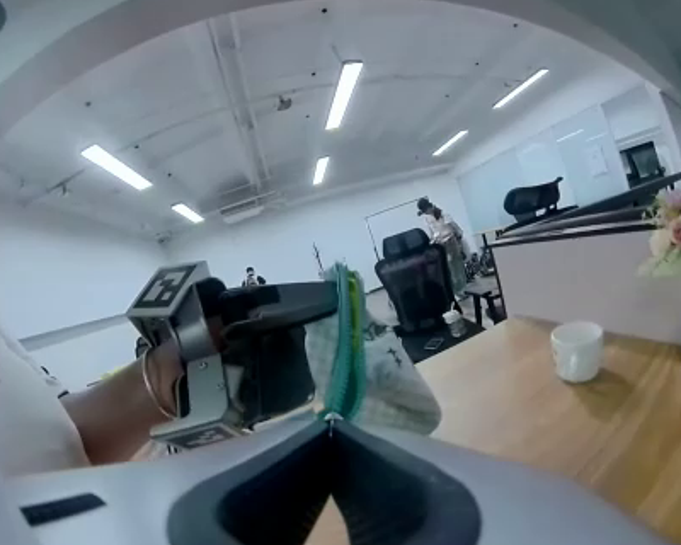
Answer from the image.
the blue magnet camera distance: can't see any blue magnet
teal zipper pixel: (x=346, y=331)
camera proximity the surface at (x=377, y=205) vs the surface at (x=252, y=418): the surface at (x=252, y=418)
